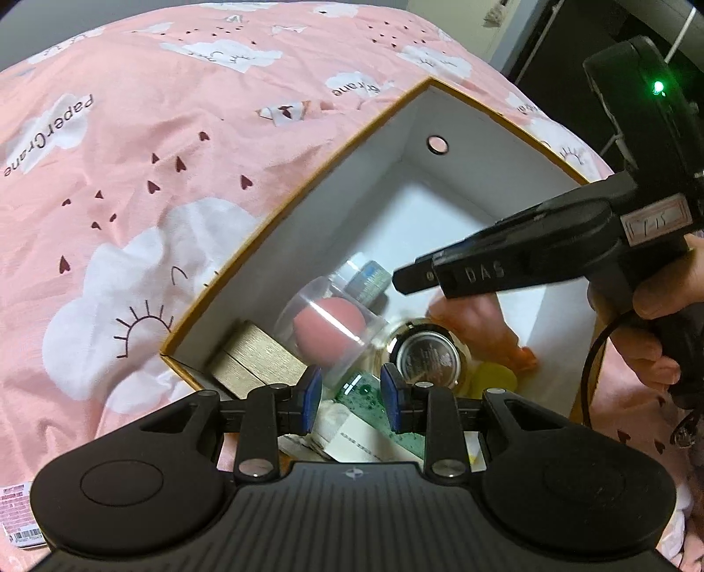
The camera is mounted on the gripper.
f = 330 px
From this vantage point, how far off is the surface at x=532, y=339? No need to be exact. From where the picture was taken, the surface at x=532, y=339 is about 277 mm away.
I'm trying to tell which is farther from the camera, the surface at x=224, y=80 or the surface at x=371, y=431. Ranking the surface at x=224, y=80 and the surface at x=371, y=431 by depth, the farther comes out as the surface at x=224, y=80.
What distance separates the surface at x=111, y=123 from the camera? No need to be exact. The range from the camera to the surface at x=111, y=123 is 281 mm.
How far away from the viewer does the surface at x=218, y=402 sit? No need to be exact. In camera coordinates, the surface at x=218, y=402 has a depth of 90 mm.
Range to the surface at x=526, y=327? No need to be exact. The depth of the surface at x=526, y=327 is 288 mm.
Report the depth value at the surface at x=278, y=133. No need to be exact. The surface at x=278, y=133 sits 290 mm from the camera.
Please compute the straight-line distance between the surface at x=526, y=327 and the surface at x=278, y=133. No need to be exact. Straight-line distance, the surface at x=526, y=327 to the surface at x=278, y=133: 308 mm.
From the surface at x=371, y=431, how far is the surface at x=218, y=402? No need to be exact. From the surface at x=371, y=431 to the surface at x=218, y=402 it is 110 mm.
